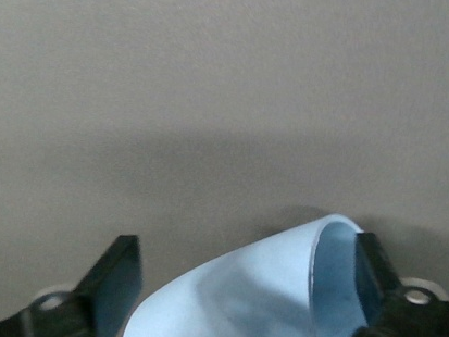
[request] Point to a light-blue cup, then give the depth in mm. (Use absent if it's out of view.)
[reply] 239,310, 145 mm
